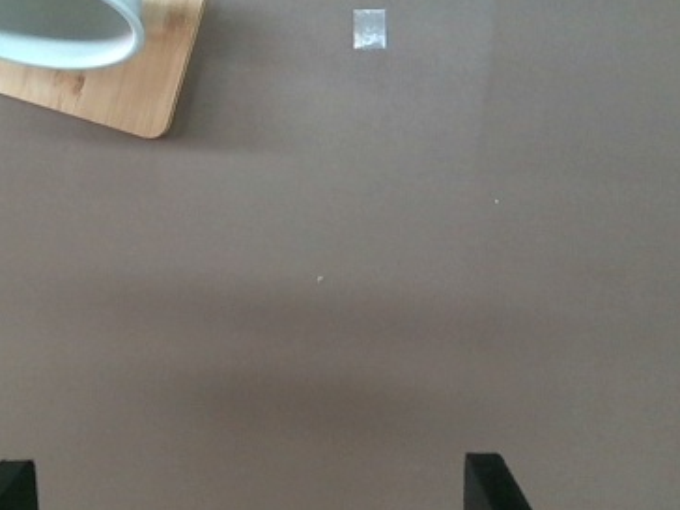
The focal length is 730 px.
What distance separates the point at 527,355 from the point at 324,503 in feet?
0.653

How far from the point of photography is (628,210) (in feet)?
1.839

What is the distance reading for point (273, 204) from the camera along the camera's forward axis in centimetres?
55.6

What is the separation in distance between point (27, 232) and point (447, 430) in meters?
0.365

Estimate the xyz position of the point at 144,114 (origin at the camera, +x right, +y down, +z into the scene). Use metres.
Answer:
(-0.149, -0.107, 0.536)

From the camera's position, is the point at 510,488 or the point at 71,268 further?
the point at 71,268

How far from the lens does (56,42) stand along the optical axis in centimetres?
32.7

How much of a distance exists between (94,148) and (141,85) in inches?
2.48

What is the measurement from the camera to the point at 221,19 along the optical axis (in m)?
0.535

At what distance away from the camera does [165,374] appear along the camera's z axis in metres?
0.575

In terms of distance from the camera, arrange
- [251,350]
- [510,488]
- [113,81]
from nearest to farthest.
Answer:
[510,488], [113,81], [251,350]

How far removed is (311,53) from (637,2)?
9.73 inches

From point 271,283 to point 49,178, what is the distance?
0.192 metres

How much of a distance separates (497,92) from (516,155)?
0.165 ft

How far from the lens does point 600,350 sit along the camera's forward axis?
22.69 inches

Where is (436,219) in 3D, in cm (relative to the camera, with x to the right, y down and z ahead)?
(7.3, -2.8, 55.9)

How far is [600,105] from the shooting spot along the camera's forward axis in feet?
1.799

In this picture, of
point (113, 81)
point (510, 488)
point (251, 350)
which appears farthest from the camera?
point (251, 350)

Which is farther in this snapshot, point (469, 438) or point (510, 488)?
point (469, 438)

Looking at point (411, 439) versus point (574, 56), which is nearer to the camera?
point (574, 56)

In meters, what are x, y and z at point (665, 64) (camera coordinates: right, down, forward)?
(0.244, -0.144, 0.545)

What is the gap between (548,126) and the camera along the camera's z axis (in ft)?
1.805

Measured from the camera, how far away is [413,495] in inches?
23.31
